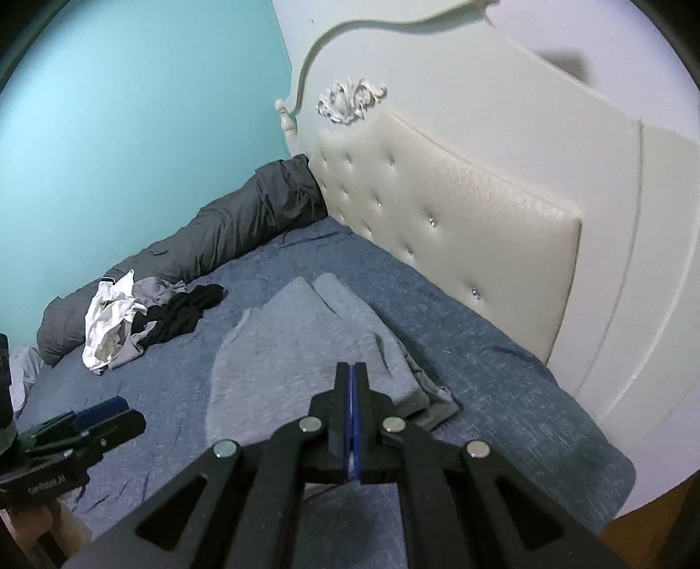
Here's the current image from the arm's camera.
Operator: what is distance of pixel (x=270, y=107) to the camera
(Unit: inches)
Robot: 42.4 inches.
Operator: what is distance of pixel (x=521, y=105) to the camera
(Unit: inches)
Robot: 7.6 inches.
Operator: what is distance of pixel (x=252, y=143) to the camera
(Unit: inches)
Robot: 44.2 inches.
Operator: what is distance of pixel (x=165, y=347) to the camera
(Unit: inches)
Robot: 25.9 inches.
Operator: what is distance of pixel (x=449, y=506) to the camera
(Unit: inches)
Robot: 1.7 inches.
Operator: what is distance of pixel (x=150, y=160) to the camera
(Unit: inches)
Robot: 37.3 inches.
